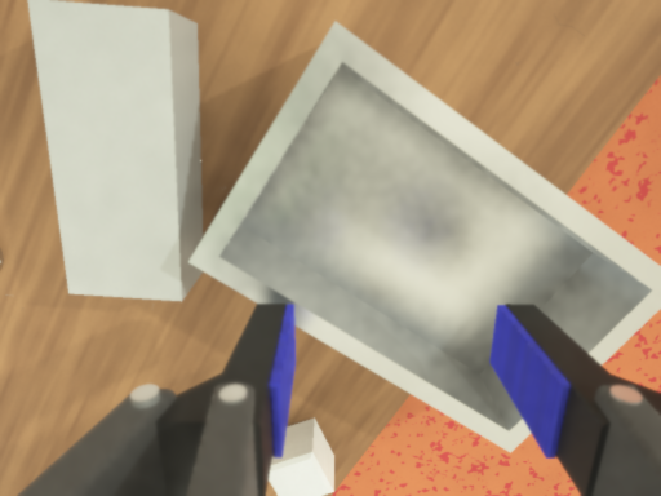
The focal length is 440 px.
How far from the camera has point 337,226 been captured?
0.149 meters

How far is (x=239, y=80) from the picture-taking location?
13.6 cm

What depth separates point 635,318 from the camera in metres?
0.126

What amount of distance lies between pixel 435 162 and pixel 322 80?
52mm

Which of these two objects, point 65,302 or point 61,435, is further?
point 61,435

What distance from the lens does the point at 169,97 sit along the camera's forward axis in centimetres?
11.5

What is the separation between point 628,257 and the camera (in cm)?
12.0

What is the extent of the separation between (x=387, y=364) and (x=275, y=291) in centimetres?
4.0

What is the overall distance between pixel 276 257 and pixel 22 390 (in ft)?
0.398

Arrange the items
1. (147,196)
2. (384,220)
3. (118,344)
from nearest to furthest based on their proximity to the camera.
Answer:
(147,196) < (384,220) < (118,344)

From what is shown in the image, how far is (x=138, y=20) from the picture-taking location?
109 millimetres

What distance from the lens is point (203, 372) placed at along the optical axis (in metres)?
0.172

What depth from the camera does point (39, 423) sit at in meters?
0.181

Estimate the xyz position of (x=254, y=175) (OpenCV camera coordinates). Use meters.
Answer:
(-0.019, -0.019, 0.113)

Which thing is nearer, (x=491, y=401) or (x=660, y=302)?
(x=660, y=302)

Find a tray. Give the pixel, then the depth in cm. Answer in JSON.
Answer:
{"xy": [416, 239], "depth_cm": 15.0}

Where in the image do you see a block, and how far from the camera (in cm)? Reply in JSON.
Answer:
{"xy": [304, 463], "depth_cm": 16.0}

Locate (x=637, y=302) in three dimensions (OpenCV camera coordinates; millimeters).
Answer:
(86, 15, 125)

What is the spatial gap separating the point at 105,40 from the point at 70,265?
0.209ft
